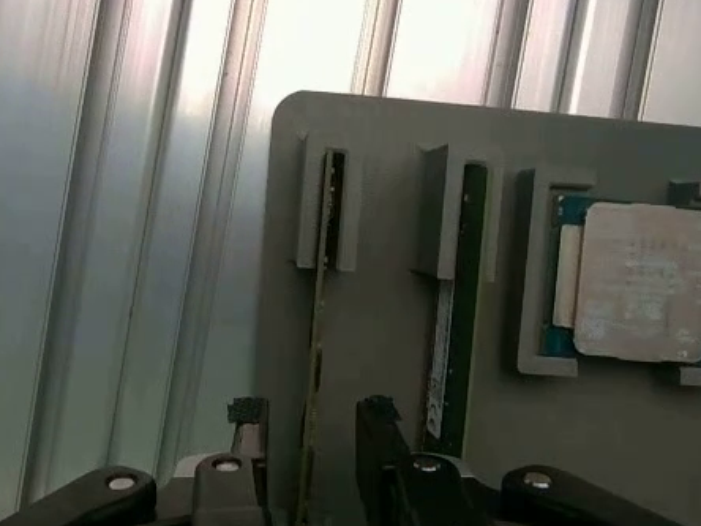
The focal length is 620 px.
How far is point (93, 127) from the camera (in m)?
0.186
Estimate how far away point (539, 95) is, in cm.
18.9
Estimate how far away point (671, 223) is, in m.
0.169
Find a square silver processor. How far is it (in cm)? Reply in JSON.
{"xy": [654, 261], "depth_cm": 17.0}
